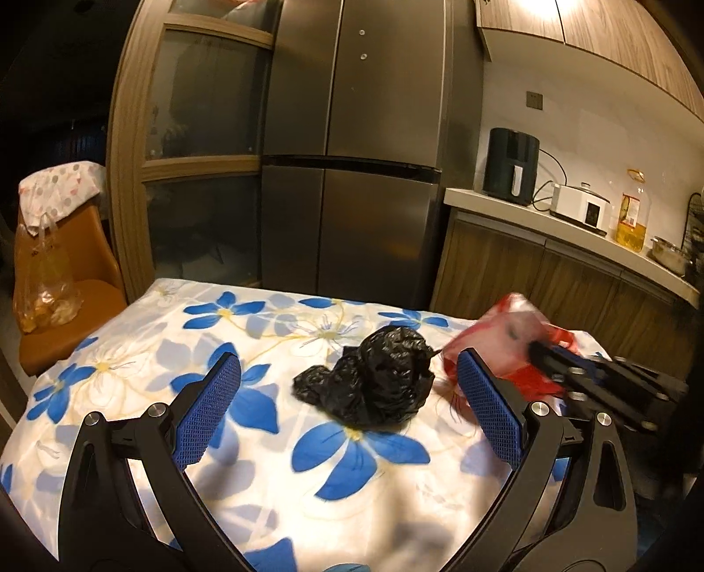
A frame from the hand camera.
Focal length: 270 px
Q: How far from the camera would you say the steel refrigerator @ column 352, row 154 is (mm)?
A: Estimated at 742 mm.
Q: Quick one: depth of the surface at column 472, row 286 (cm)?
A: Approximately 79.4 cm.
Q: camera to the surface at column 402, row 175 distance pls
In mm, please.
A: 691 mm from the camera.
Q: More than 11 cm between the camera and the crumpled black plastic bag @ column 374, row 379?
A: yes
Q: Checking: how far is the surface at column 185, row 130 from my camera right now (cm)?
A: Looks like 73.2 cm.
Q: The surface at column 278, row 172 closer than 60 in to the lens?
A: yes
